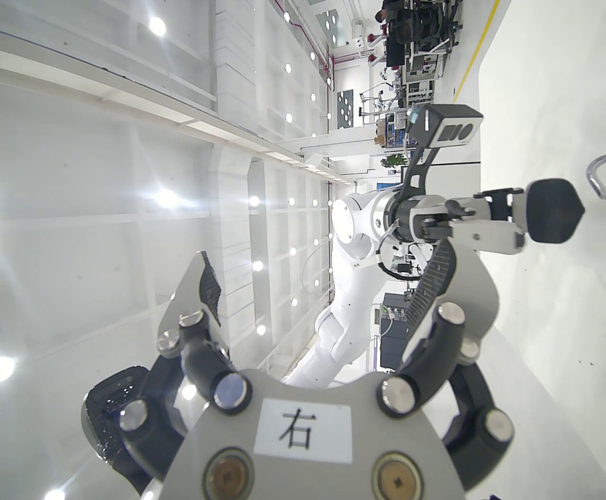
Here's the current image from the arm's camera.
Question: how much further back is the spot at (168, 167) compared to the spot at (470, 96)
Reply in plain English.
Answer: The extra depth of the spot at (168, 167) over the spot at (470, 96) is 0.49 m.

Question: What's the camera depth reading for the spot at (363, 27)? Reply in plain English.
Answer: Judging by eye, the spot at (363, 27) is 5.42 m from the camera.

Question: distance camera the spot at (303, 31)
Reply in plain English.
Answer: The spot at (303, 31) sits 5.21 m from the camera.

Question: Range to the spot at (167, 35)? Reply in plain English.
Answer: The estimated depth of the spot at (167, 35) from the camera is 2.81 m.

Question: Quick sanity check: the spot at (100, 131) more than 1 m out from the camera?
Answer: yep

